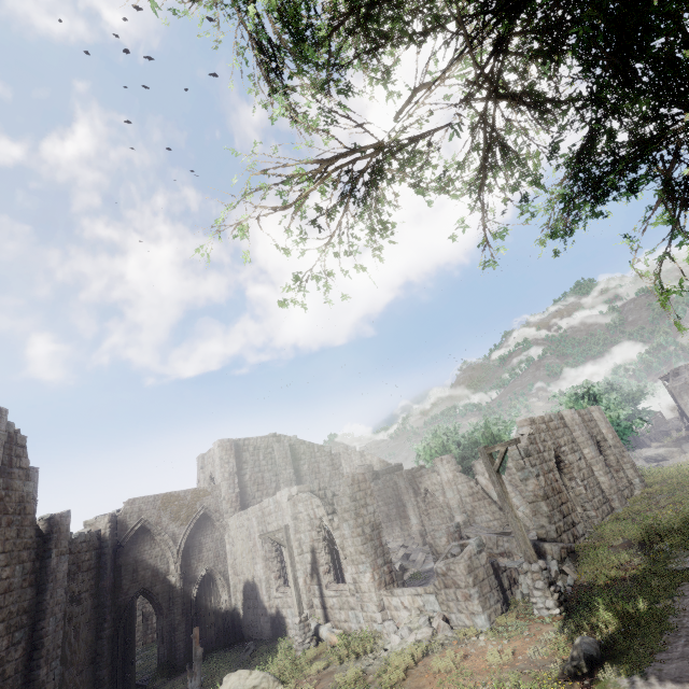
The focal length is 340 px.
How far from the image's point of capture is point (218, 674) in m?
14.9

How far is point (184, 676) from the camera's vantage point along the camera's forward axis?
1762 centimetres

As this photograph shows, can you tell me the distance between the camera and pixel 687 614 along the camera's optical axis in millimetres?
7676

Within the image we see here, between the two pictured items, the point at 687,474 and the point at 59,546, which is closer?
the point at 59,546

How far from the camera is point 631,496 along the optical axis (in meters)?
21.3

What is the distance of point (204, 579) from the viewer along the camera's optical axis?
2328 centimetres

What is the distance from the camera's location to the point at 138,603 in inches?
1479

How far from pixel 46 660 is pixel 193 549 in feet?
31.1

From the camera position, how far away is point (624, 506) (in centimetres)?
1928

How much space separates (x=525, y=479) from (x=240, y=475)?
21189mm

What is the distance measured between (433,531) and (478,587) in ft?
65.8

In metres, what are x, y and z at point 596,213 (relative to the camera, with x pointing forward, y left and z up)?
(2.89, -2.12, 1.10)

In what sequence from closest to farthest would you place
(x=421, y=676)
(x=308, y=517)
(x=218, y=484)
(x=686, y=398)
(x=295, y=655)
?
(x=421, y=676)
(x=295, y=655)
(x=308, y=517)
(x=218, y=484)
(x=686, y=398)

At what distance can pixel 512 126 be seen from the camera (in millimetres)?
2965

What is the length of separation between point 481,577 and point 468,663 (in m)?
2.60

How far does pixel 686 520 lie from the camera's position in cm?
1359

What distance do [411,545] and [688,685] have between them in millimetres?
21828

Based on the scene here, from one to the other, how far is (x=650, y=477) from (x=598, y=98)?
3525 cm

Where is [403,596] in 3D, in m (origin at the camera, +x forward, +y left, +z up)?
(12.80, -2.18, -9.38)

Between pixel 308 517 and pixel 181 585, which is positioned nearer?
pixel 308 517

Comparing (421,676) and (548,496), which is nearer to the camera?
(421,676)

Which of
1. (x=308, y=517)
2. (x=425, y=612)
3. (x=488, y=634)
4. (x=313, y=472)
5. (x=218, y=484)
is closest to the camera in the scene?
(x=488, y=634)

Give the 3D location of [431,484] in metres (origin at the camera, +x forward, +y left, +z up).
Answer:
(28.98, -7.29, -11.82)
